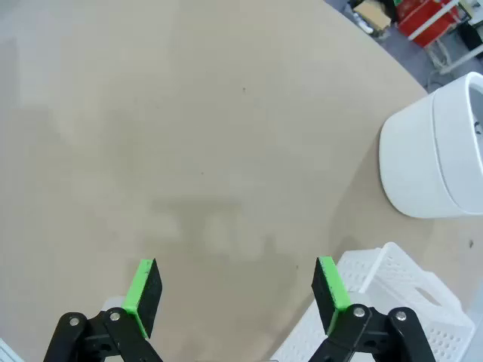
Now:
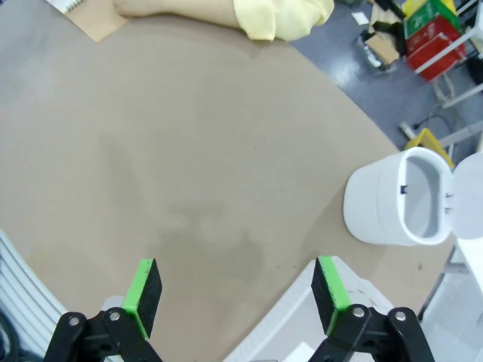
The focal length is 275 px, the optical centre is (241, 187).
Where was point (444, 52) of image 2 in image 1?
[438, 15]
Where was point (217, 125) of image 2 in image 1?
[187, 65]
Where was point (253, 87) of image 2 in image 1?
[236, 16]
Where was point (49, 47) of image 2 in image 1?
out of view
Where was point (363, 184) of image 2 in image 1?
[408, 131]
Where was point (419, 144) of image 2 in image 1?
hidden
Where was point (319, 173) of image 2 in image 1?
[342, 122]
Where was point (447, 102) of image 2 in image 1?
[445, 68]
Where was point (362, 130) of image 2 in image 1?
[386, 69]
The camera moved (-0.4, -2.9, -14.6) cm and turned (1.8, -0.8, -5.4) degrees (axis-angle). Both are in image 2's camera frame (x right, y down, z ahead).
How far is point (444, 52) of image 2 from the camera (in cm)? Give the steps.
Match in image 1: (438, 15)
Lens distortion: too large to triangulate
Depth: about 138.7 cm
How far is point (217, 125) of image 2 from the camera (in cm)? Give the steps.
Match in image 1: (187, 65)
Lens distortion: too large to triangulate
Depth: about 41.5 cm
